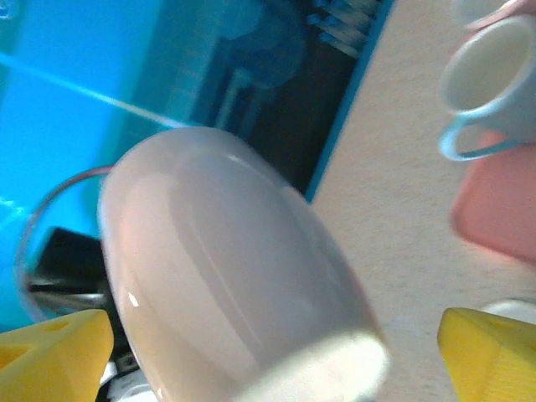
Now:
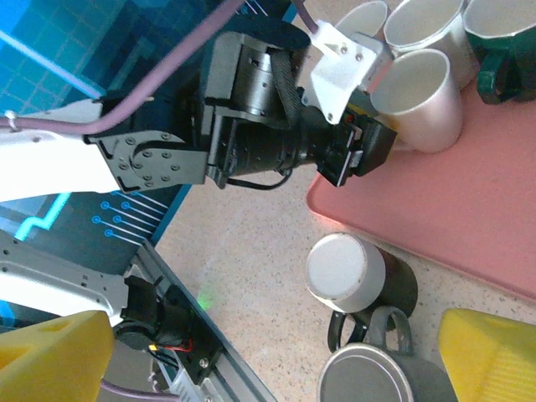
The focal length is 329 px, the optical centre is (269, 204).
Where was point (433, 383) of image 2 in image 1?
out of view
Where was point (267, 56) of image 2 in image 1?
moved
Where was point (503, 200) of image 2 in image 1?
out of view
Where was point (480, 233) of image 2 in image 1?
out of view
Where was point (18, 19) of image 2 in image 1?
[134, 87]
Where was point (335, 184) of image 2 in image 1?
moved
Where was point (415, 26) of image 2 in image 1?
out of view
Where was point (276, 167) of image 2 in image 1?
moved
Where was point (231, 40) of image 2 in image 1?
moved
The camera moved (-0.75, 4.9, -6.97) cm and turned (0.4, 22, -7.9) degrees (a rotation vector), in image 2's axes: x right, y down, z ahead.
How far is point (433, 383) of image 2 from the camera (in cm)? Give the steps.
Same point in image 1: out of view, so can't triangulate
Depth ≈ 25.1 cm
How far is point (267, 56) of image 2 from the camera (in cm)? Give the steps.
Same point in image 1: it moved, so can't triangulate
Depth ≈ 20.9 cm
